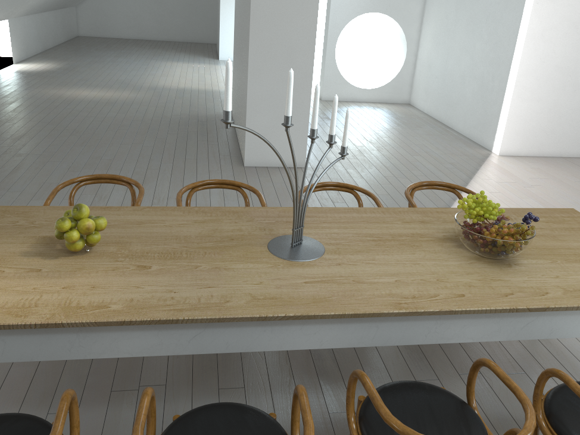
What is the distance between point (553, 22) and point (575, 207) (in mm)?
2579

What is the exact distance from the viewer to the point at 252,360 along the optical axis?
115 inches

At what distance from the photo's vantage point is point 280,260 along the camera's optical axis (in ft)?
7.56

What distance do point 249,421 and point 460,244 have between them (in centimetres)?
134

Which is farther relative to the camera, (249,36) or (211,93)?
(211,93)

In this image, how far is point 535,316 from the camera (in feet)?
7.12

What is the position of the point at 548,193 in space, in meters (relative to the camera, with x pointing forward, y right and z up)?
(5.84, 2.87, 0.26)

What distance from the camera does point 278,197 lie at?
5.16 meters

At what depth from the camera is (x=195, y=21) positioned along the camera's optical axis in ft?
56.8

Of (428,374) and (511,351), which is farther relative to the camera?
(511,351)

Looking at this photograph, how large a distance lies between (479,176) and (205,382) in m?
4.61

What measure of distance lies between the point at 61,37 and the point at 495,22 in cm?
1232

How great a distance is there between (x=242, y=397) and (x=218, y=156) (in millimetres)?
3965

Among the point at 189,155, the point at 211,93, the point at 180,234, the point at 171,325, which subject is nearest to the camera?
the point at 171,325

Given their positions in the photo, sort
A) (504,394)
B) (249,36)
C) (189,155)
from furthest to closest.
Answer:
(189,155)
(249,36)
(504,394)

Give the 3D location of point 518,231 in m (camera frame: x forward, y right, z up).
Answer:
(2.31, 1.00, -0.06)

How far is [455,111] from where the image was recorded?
834 centimetres

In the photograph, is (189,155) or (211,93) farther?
(211,93)

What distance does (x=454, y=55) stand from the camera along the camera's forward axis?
8.36 m

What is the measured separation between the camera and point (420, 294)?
2124mm

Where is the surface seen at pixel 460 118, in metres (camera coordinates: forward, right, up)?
(8.21, 2.66, 1.56)

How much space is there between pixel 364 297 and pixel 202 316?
634 mm

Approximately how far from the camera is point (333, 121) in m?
2.32
